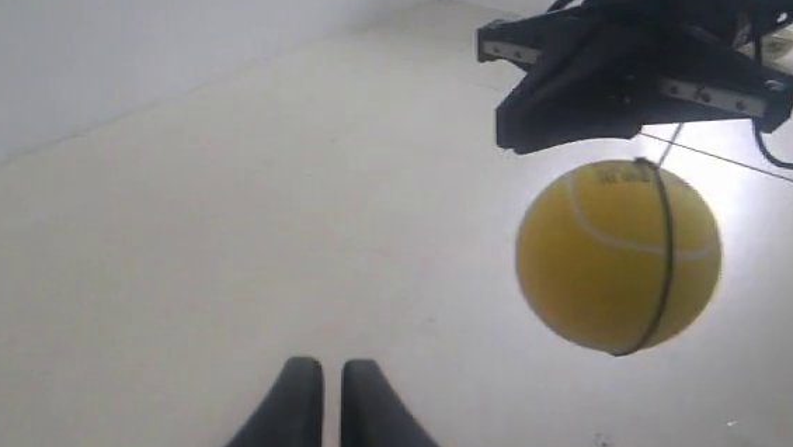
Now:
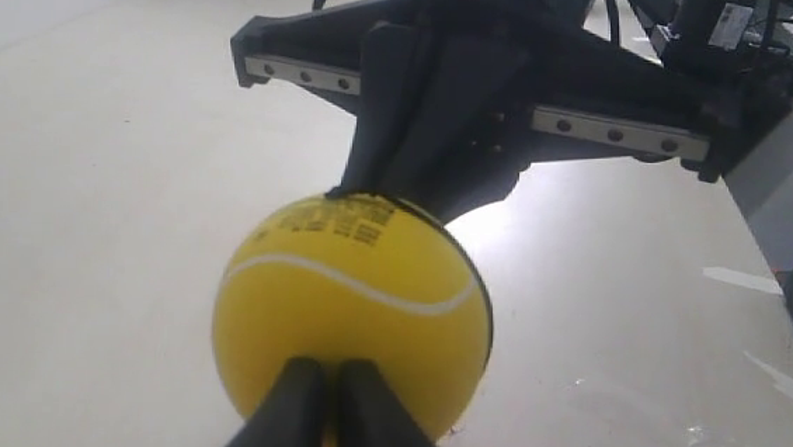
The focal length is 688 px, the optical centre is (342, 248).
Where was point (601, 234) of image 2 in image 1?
[773, 294]
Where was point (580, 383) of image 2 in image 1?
[736, 425]
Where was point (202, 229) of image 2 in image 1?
[394, 241]
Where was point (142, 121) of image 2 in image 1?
[345, 143]
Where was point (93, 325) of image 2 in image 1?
[307, 305]
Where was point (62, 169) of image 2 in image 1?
[282, 177]
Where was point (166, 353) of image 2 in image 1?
[363, 336]
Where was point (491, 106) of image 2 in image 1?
moved
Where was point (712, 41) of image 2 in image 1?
out of view
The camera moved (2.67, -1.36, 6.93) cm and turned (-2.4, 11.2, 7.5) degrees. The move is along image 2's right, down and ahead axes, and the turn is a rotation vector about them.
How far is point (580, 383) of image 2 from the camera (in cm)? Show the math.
In image 1: (736, 425)
Lens distortion: small
Corrected for the turn = (736, 425) rotated by (2.4, -11.2, -7.5) degrees = (587, 341)
Disparity in y = 341 - 383 = -42 px
Pixels from centre = 341 - 248 = 93 px
Depth = (focal length * move down - pixels from centre * move ahead) / disparity = (688 * (-1.36) - 93 * 6.93) / (-42) = (-935.68 - 644.49) / (-42) = -1580.17 / (-42) = 37.6 cm
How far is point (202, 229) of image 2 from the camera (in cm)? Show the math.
In image 1: (394, 241)
Lens distortion: small
Corrected for the turn = (394, 241) rotated by (2.4, -11.2, -7.5) degrees = (256, 214)
Disparity in x = 256 - 202 = 54 px
Pixels from centre = 256 - 342 = -86 px
Depth = (focal length * move right - pixels from centre * move ahead) / disparity = (688 * 2.67 - (-86) * 6.93) / 54 = (1836.96 - (-595.98)) / 54 = 2432.94 / 54 = 45.1 cm
